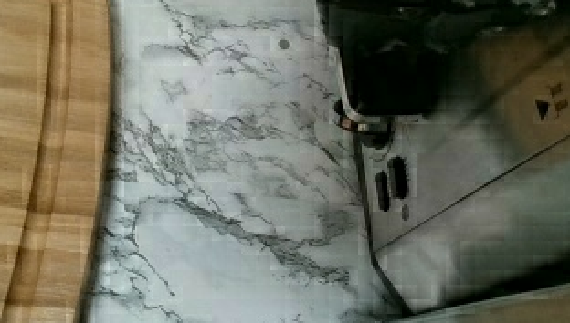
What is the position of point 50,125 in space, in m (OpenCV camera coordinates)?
(-0.099, -0.015, 0.240)

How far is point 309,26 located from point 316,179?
8.8cm

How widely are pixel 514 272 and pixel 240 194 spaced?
13.2 centimetres

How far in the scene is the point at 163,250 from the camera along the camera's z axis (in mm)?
246

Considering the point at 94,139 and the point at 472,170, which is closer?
the point at 472,170

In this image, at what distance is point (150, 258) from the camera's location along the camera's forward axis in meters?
0.244

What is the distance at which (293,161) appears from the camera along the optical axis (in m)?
0.274

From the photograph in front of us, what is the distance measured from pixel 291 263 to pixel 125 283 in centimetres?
7.2

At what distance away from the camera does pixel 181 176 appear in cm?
26.0

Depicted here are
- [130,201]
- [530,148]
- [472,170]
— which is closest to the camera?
[530,148]

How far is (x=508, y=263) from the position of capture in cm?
16.5

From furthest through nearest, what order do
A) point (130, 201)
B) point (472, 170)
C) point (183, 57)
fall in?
point (183, 57)
point (130, 201)
point (472, 170)

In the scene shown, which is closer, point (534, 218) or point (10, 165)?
point (534, 218)

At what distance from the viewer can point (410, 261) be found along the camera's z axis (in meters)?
0.210

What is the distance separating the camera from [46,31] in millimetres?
252

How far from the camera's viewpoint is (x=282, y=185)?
268 mm

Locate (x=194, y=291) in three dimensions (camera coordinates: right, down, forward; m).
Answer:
(-0.039, 0.056, 0.242)

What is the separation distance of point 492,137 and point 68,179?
16.4cm

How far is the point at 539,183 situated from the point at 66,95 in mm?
192

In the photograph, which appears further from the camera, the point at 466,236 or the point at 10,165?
the point at 10,165

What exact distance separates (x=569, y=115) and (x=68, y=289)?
0.593 ft

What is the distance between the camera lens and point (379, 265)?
23.5cm

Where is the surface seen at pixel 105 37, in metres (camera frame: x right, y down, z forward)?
(-0.082, -0.056, 0.257)
